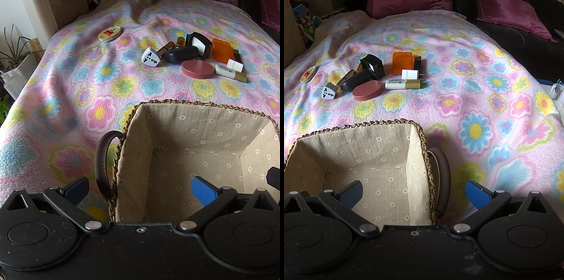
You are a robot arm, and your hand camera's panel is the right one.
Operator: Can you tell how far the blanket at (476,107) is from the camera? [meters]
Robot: The camera sees the blanket at (476,107) at a depth of 0.305 meters.
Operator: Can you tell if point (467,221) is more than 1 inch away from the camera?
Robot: yes
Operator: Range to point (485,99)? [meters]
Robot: From the viewpoint of this photo, point (485,99) is 0.319 meters away.
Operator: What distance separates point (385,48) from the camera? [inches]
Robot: The camera is separated from point (385,48) by 17.8 inches.
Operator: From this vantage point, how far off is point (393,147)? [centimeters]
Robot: The range from the camera to point (393,147) is 25.4 centimeters.
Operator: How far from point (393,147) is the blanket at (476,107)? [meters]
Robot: The distance from the blanket at (476,107) to point (393,147) is 0.178 meters.
